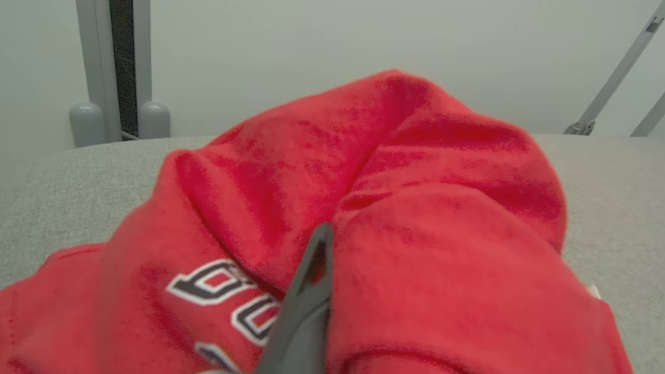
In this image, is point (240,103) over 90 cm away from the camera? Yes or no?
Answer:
no
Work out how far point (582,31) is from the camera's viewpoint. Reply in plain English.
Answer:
The camera is separated from point (582,31) by 80.5 cm.
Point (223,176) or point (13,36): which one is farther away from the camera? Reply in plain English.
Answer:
Out of point (223,176) and point (13,36), the one further from the camera is point (13,36).
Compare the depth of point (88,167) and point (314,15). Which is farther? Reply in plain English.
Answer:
Of point (88,167) and point (314,15), the more distant from the viewpoint is point (314,15).
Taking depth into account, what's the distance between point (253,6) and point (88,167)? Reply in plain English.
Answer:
Point (88,167) lies at a distance from point (253,6) of about 33.2 cm.
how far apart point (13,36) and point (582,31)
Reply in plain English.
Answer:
The 3D distance between point (13,36) and point (582,31) comes to 94.7 cm.
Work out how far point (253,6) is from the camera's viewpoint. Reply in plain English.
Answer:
The camera sees point (253,6) at a depth of 51.6 cm.
